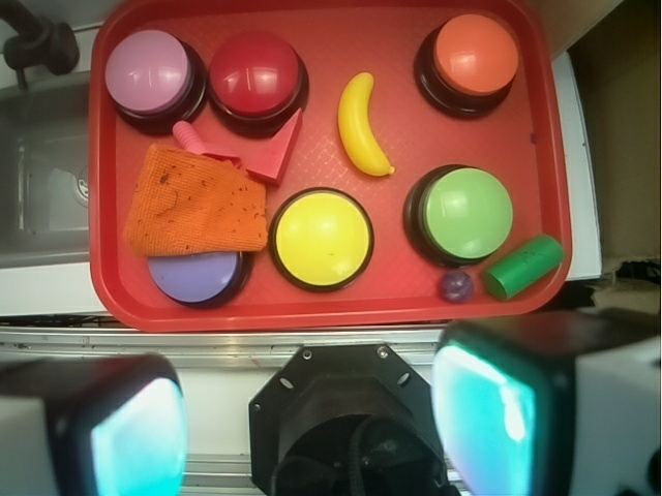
**Not the pixel distance, the real one: how far is the yellow toy banana near (362, 123) from the pink dome button near (151, 72)?**
Straight-line distance, the yellow toy banana near (362, 123) to the pink dome button near (151, 72): 17.7 cm.

**From the camera, how far is the orange cloth near (198, 204)?**
Along the camera's viewing axis, the orange cloth near (198, 204) is 23.7 cm out.

**The red tray near (104, 301) is less than 10 cm from camera, true?**
No.

**does the purple button near (196, 277) sit further than 63 cm away from the lens**
No.

**How far is the yellow toy banana near (362, 123) from where the picture was taken?**
The camera sees the yellow toy banana near (362, 123) at a depth of 27.4 cm.

